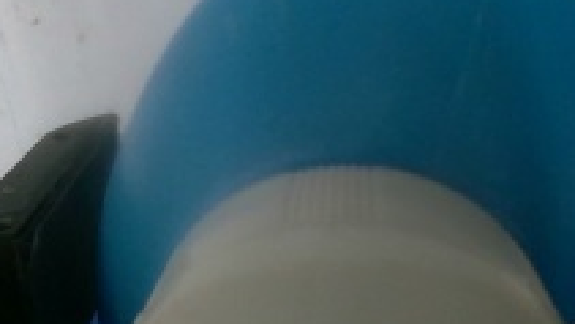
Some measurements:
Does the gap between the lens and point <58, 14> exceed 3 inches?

Yes.

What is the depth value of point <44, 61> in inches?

8.6 inches.

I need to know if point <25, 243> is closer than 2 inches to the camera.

No.

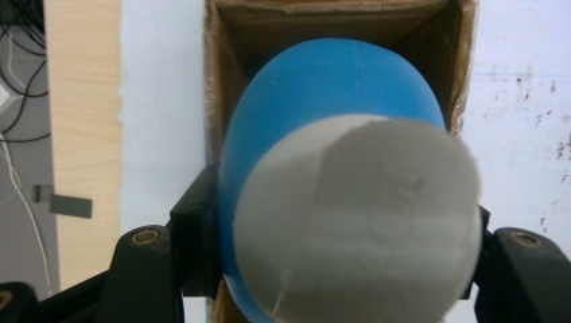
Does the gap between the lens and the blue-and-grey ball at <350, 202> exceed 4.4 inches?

No.

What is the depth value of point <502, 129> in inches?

11.2 inches.

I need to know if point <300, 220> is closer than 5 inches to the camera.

Yes.

